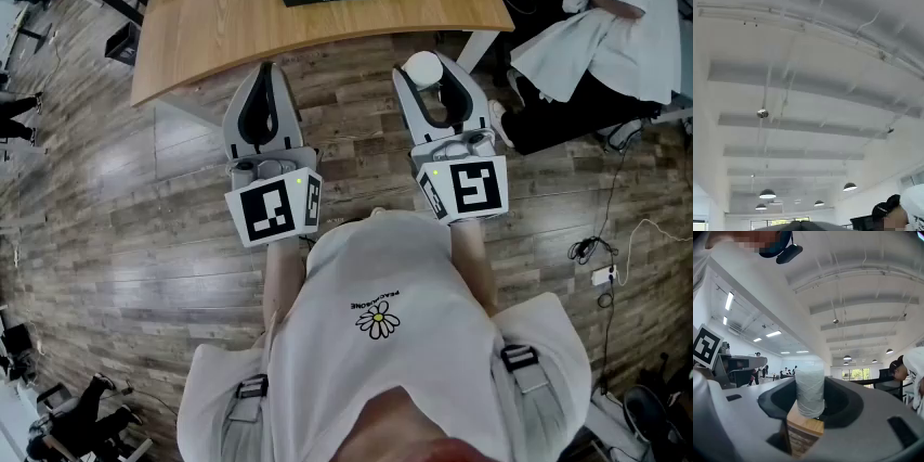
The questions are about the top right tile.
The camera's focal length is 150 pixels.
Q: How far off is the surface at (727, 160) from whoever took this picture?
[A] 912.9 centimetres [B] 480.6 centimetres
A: B
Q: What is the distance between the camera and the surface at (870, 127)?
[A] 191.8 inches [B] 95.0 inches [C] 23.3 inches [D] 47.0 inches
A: A
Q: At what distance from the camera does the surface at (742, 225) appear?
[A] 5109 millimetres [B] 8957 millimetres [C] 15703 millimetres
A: A
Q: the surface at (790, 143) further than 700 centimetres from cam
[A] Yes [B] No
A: B
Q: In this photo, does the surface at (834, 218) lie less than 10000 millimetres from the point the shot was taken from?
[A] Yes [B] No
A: A
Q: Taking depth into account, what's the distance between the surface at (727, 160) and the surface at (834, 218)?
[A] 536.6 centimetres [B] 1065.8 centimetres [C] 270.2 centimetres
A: A
